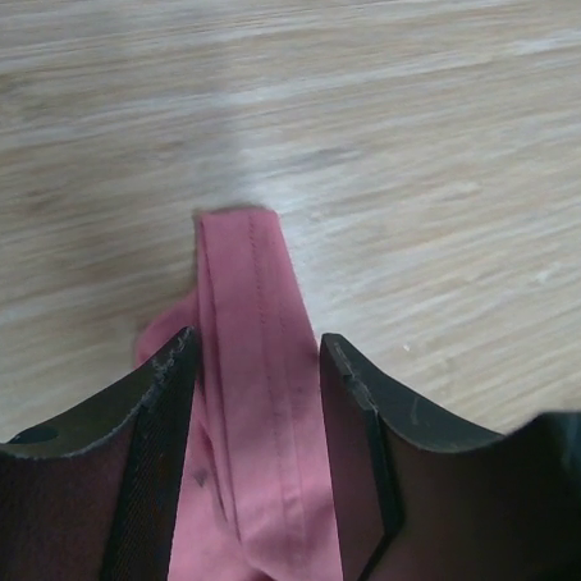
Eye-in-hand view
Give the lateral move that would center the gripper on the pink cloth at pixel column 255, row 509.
3 millimeters to the left
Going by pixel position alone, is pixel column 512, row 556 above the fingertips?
no
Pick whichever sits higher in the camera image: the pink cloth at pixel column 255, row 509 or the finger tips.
the finger tips
